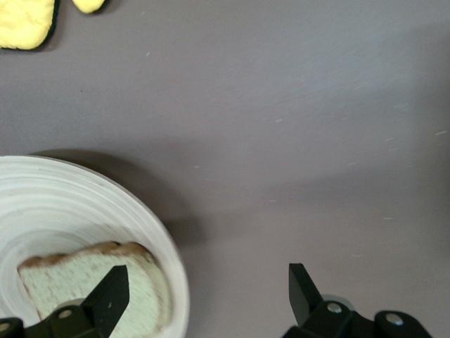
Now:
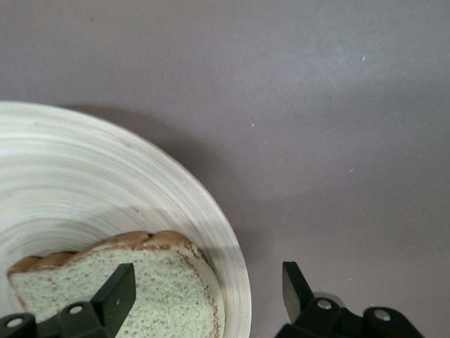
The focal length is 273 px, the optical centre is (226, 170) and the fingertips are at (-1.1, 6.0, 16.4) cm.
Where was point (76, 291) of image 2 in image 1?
[65, 283]
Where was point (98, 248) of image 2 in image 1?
[81, 252]
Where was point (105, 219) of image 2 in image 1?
[87, 232]
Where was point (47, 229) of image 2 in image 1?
[46, 238]
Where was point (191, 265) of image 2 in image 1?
[144, 267]
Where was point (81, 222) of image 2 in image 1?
[70, 234]
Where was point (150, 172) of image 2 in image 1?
[117, 202]
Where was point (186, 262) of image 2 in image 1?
[140, 265]
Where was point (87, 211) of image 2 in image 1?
[74, 226]
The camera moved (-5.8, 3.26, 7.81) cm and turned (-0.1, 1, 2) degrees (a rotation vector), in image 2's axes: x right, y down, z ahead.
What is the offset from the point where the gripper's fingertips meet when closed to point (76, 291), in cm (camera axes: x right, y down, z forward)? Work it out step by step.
In image 1: (65, 283)
Lens distortion: small, but the shift is too small to rely on once the turn is undone
Depth ≈ 19.0 cm
Right of the camera ≈ -10.6 cm
Down from the camera ≈ 8.5 cm
Offset = (right, down, depth) - fingertips = (-10.6, 8.5, 19.0) - (-1.1, 6.0, 16.4) = (-9.5, 2.5, 2.6) cm
Between the fingers? no
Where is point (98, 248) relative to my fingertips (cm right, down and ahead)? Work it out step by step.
In image 1: (81, 252)
Lens distortion: small, but the shift is too small to rely on once the turn is undone
Depth ≈ 19.0 cm
Right of the camera = (x - centre x) * depth / focal length = (98 - 226) * 19.0 / 273 = -8.9 cm
Down from the camera = (y - centre y) * depth / focal length = (248 - 170) * 19.0 / 273 = 5.4 cm
Offset = (right, down, depth) - fingertips = (-8.9, 5.4, 19.0) - (-1.1, 6.0, 16.4) = (-7.8, -0.6, 2.6) cm
Between the fingers? no
